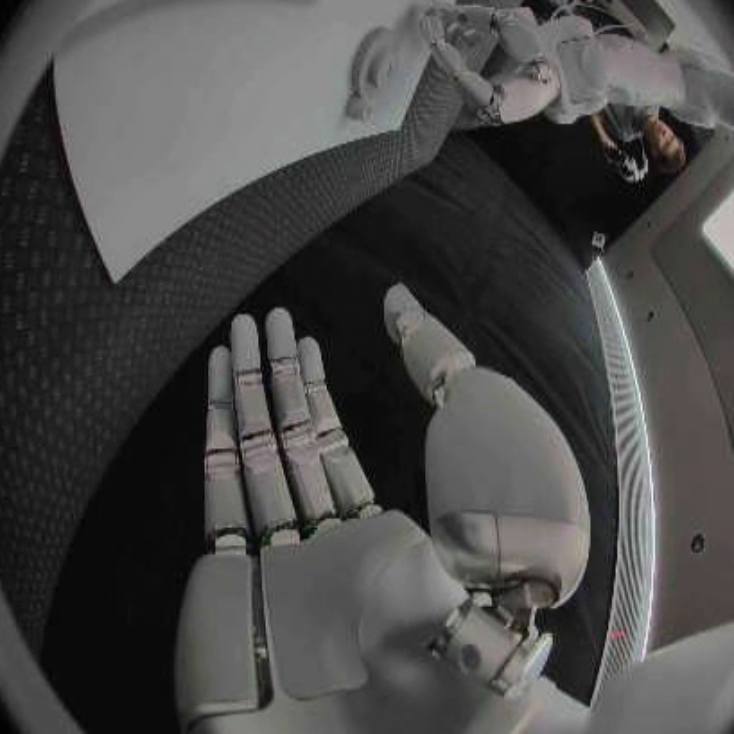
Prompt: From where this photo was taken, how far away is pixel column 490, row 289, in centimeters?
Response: Around 45.6 cm

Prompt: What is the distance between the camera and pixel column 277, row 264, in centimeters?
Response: Around 27.1 cm

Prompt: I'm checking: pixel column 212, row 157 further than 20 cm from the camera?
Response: No

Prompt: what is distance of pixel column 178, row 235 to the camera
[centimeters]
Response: Around 12.6 cm

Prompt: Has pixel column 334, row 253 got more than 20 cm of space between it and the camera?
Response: Yes

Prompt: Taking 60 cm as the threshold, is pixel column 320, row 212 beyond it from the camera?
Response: No

